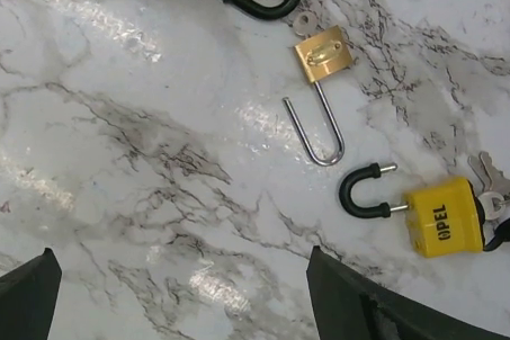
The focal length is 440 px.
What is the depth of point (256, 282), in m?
0.308
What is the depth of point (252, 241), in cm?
30.4
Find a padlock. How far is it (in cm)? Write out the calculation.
Pixel: (446, 213)
Edge pixels: (414, 246), (451, 177)
Span in pixels = sqrt((451 - 414)^2 + (246 - 177)^2) = 78 px
Actual span: about 4.9 cm
Depth = focal length * actual span / span in pixels = 440 * 4.9 / 78 = 27.6 cm
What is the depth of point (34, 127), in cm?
29.3
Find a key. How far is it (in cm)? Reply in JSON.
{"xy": [501, 185], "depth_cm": 29.4}
